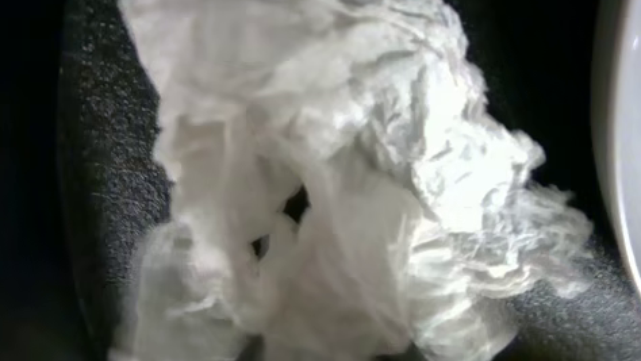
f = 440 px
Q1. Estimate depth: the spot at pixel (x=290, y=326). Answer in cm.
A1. Roughly 7.9 centimetres from the viewpoint.

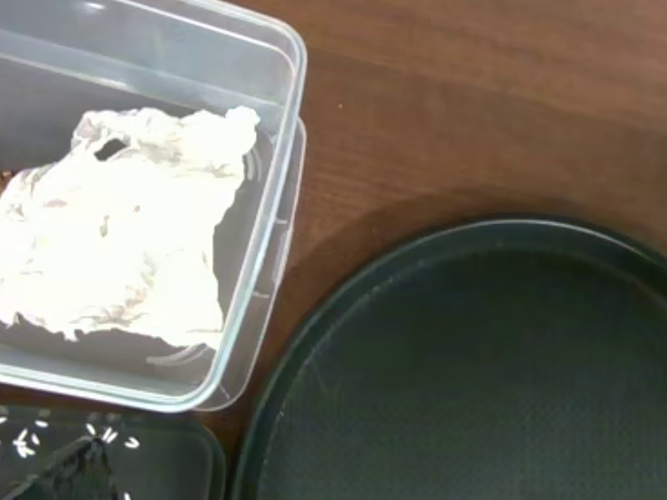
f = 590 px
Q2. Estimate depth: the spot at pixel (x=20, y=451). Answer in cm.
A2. Roughly 32.4 centimetres from the viewpoint.

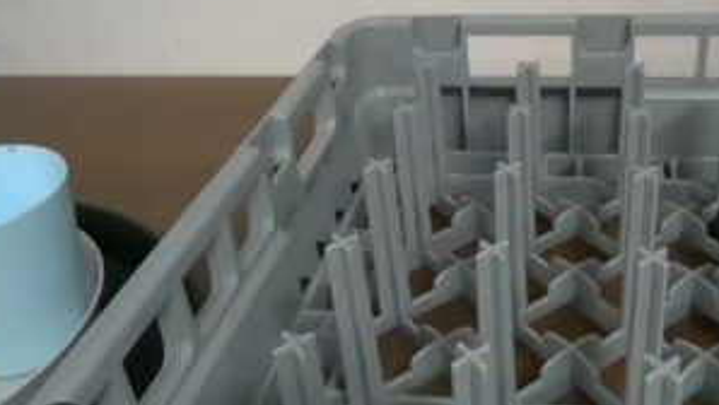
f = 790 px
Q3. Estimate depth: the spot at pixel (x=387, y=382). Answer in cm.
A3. Roughly 32.5 centimetres from the viewpoint.

